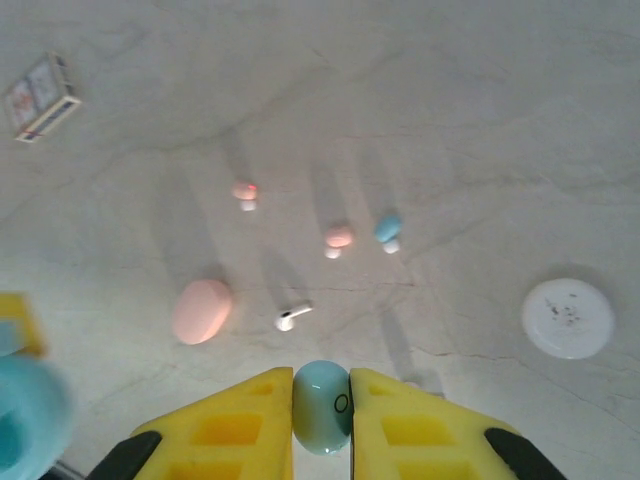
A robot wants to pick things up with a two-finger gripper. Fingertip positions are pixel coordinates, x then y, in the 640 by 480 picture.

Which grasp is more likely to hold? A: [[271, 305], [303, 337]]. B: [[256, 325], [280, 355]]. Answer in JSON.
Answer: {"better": "A", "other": "misses"}

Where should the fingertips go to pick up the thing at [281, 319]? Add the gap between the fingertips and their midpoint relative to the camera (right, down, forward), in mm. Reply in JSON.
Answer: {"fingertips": [[280, 299], [306, 329]], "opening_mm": 33, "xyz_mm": [-18, 60, 322]}

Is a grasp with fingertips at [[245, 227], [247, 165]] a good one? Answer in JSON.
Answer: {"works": true}

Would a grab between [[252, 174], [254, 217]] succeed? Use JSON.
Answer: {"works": true}

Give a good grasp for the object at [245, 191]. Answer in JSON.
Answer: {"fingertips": [[243, 220], [253, 172]]}

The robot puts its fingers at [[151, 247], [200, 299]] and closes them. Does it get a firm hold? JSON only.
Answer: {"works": false, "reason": "finger_hits_object"}

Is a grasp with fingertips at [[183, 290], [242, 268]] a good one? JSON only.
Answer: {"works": false, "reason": "slips"}

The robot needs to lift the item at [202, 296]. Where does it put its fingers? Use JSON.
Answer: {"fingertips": [[185, 286], [230, 333]]}

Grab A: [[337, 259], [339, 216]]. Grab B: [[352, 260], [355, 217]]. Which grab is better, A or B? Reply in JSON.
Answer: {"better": "A", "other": "slips"}

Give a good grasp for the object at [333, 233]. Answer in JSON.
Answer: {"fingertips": [[334, 214], [344, 259]]}

